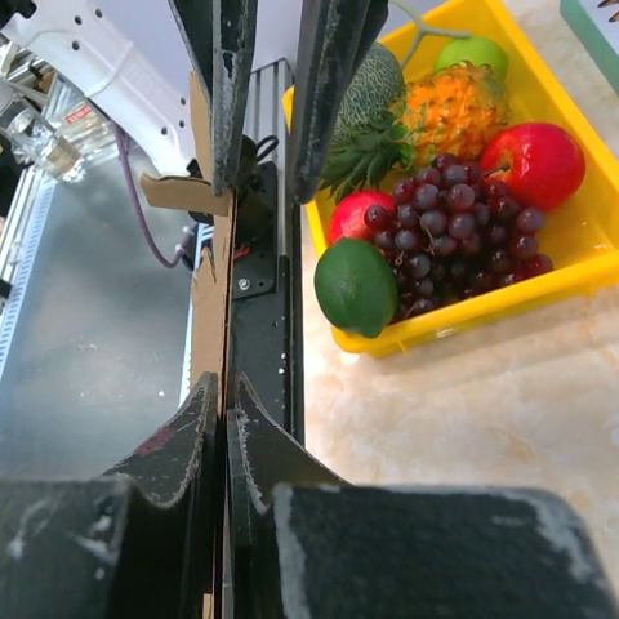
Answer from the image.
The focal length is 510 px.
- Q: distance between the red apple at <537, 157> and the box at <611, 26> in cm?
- I get 18.9 centimeters.
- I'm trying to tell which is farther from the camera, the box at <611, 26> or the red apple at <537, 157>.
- Probably the box.
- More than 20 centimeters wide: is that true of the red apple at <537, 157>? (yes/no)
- no
